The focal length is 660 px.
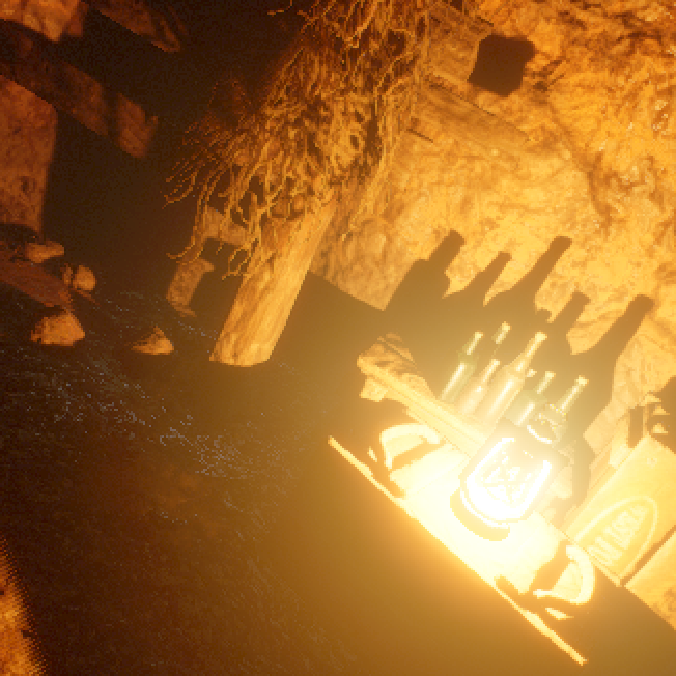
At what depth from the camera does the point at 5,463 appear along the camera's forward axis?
7.24 feet

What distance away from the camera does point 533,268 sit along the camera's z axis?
333 centimetres

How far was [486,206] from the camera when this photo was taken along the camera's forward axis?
10.5ft

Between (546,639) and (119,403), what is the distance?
6.33 feet

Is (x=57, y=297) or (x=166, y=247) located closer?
(x=57, y=297)

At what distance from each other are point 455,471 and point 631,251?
1415mm

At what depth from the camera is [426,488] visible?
2.40 meters

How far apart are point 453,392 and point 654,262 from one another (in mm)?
1165

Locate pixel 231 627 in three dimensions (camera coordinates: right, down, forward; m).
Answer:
(-0.36, 0.98, 2.19)

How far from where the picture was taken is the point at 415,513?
7.20 ft

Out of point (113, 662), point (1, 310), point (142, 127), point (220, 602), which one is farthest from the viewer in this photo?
point (142, 127)

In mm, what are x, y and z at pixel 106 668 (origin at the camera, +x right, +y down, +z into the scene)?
(-656, 943, 1847)

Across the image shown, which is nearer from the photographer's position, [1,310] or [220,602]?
[220,602]

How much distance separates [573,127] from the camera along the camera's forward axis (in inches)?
113

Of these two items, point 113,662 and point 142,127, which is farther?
point 142,127

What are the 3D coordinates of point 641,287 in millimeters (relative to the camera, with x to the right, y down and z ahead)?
(1457, -235, 3196)

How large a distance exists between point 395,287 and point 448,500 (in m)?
1.47

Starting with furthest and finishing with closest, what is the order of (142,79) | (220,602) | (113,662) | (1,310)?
(142,79) > (1,310) > (220,602) > (113,662)

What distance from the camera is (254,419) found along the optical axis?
343 centimetres

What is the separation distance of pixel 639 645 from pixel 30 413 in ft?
8.29

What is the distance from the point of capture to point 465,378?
112 inches

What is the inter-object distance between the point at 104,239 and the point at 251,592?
8.07 feet

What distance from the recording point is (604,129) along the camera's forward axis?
9.31ft
